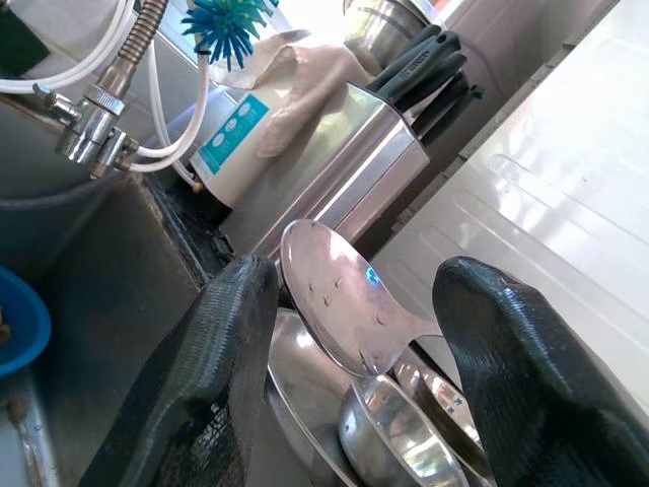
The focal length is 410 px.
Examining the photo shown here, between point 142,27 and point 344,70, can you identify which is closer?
point 142,27

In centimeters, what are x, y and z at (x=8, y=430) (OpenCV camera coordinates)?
(-29.2, 17.3, 36.9)

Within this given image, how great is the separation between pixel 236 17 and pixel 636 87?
58.6cm

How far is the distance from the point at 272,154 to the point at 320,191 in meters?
0.085

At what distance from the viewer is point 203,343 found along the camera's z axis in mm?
63

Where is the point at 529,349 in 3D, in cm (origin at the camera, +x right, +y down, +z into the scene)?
(3.1, 1.7, 6.2)

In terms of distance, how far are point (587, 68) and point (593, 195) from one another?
222mm

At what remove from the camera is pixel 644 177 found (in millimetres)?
540

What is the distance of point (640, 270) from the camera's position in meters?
0.508

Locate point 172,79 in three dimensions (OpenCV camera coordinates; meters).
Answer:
(-0.181, -0.191, 0.472)

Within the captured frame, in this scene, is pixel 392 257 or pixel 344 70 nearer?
pixel 344 70

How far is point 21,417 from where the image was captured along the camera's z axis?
1.250ft

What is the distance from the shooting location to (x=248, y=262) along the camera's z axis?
0.294 ft

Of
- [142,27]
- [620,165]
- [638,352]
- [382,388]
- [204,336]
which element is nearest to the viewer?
[204,336]

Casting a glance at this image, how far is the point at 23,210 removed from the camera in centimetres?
42.3

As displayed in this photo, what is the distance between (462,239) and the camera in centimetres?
64.3

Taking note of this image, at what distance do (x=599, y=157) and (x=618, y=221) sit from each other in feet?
0.332

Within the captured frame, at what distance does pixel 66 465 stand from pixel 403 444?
11.53 inches

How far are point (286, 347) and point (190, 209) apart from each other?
23.8 centimetres

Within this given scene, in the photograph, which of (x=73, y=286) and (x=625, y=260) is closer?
(x=73, y=286)

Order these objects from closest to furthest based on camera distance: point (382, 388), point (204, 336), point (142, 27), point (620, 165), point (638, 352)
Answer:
point (204, 336)
point (142, 27)
point (382, 388)
point (638, 352)
point (620, 165)

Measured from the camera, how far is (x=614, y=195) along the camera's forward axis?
0.551 metres

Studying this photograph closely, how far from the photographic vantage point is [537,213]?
1.951 ft
